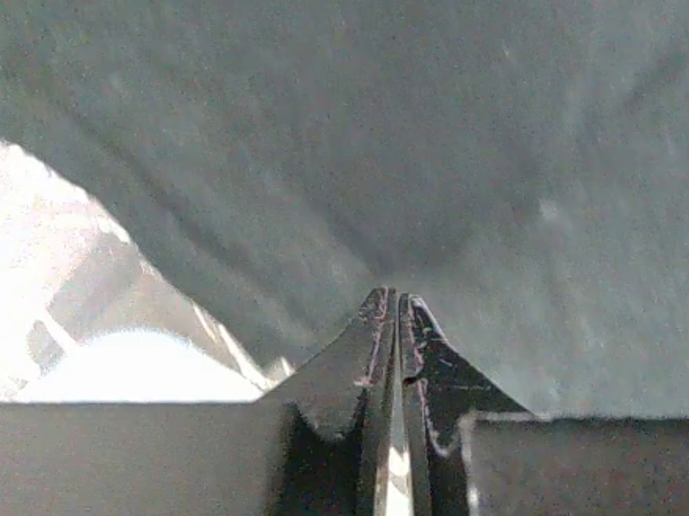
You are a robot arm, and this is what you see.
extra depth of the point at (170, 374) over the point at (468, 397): 136 mm
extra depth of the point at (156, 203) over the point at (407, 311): 43 mm
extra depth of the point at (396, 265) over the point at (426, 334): 47 mm
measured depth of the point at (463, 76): 119 mm
